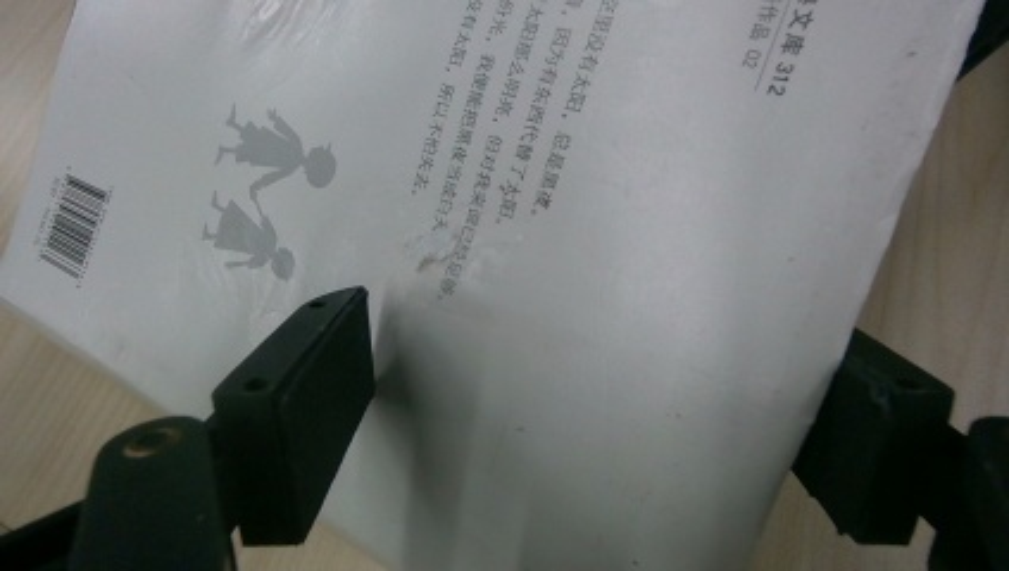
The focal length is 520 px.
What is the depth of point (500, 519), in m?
0.099
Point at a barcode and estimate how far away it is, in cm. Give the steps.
Location: (74, 222)
Edges: (59, 267), (88, 184)
Apparent span = sqrt((88 - 59)^2 + (267 - 184)^2) = 88 px
True span: about 2.8 cm
Distance from the camera = focal length * true span / apparent span = 520 * 2.8 / 88 = 16.5 cm
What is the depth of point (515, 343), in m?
0.097
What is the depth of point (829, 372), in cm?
6.8
